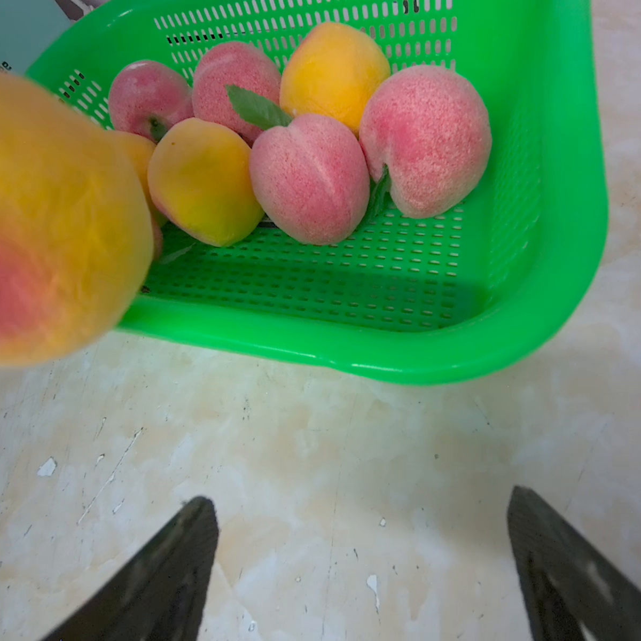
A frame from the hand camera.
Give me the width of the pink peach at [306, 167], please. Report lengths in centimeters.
6.9
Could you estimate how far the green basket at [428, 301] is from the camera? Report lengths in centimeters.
22.4
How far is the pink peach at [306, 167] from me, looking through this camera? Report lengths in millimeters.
202
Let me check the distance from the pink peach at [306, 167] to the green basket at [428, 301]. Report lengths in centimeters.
10.2
